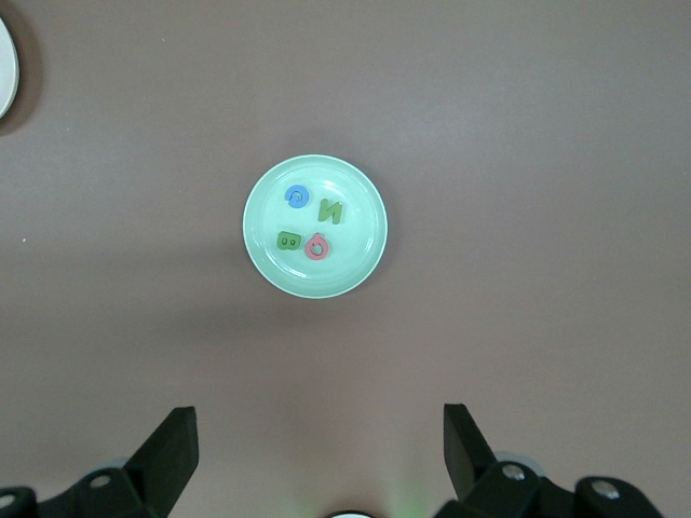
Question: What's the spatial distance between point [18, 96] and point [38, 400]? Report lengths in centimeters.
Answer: about 46.1cm

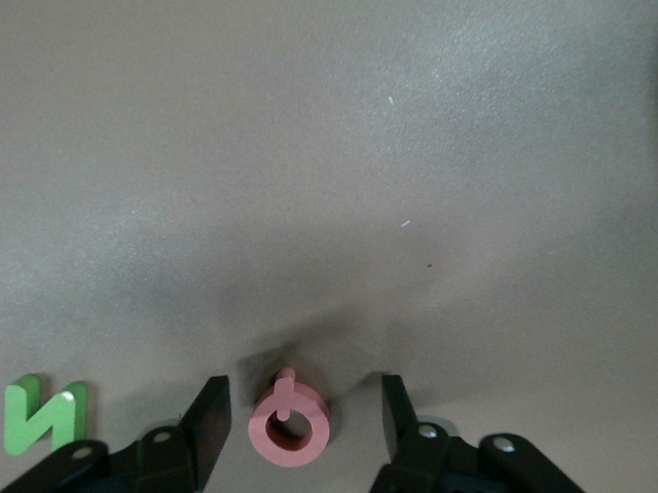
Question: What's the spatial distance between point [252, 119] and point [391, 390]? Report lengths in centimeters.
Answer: about 11.0cm

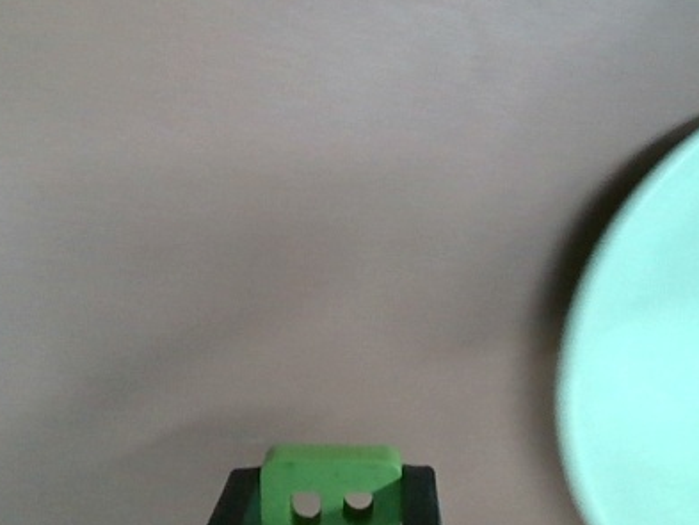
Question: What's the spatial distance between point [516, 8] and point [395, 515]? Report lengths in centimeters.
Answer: about 16.0cm

